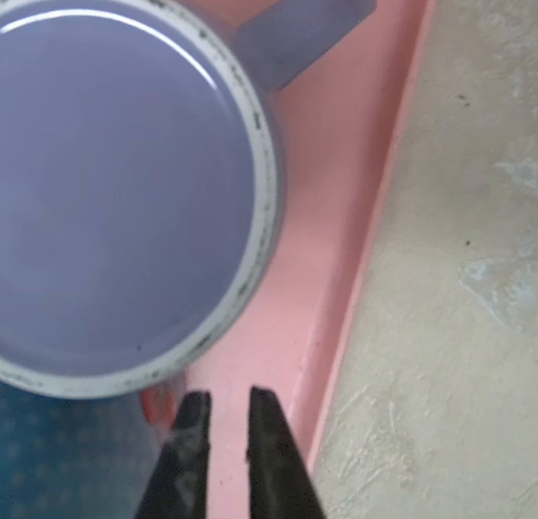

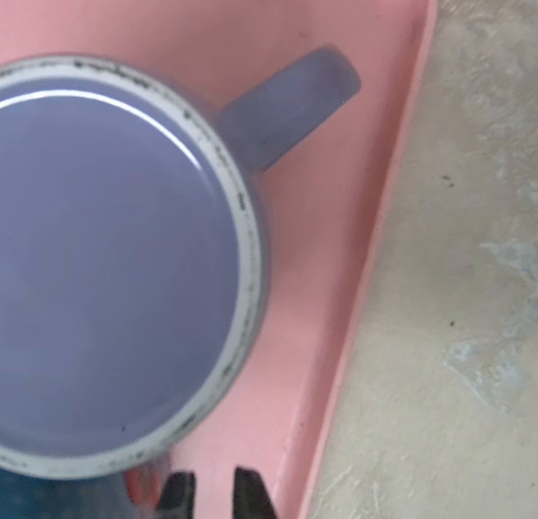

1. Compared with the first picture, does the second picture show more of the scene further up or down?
Up.
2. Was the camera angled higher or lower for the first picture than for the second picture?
Lower.
